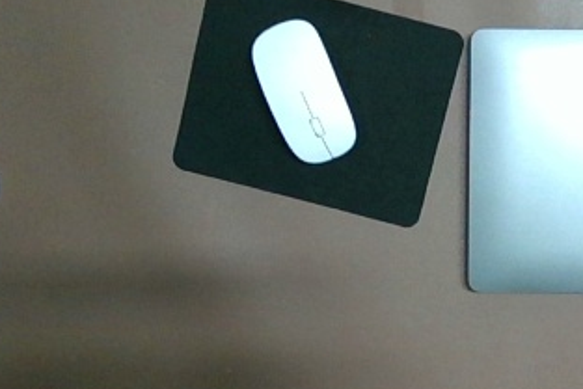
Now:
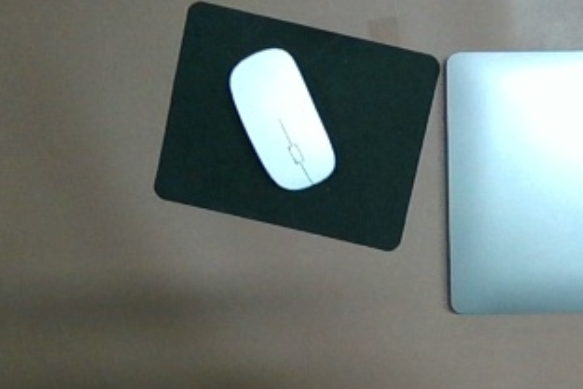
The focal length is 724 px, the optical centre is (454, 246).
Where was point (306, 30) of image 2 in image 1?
[330, 2]
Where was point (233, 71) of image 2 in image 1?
[255, 42]
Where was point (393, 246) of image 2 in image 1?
[412, 223]
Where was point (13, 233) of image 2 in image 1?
[30, 200]
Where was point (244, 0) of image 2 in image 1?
out of view
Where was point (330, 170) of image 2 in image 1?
[351, 144]
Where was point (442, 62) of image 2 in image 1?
[466, 38]
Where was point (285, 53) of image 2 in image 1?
[308, 24]
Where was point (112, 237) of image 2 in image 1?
[130, 206]
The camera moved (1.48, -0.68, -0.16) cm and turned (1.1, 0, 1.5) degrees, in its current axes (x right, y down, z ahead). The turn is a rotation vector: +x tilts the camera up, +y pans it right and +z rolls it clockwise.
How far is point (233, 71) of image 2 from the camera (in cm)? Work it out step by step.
In image 1: (255, 42)
Lens distortion: small
Without the rotation = (255, 42) rotated by (-1.1, 0, -1.5) degrees = (251, 62)
Shift in x = 251 - 233 = 18 px
Pixels from centre = 251 - 454 = -203 px
Depth = (focal length * move right - pixels from centre * move ahead) / shift = (724 * 1.48 - (-203) * (-0.16)) / 18 = (1071.52 - 32.48) / 18 = 1039.04 / 18 = 57.7 cm
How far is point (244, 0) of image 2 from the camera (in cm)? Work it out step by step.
In image 1: out of view, so can't triangulate
Depth: about 57.6 cm
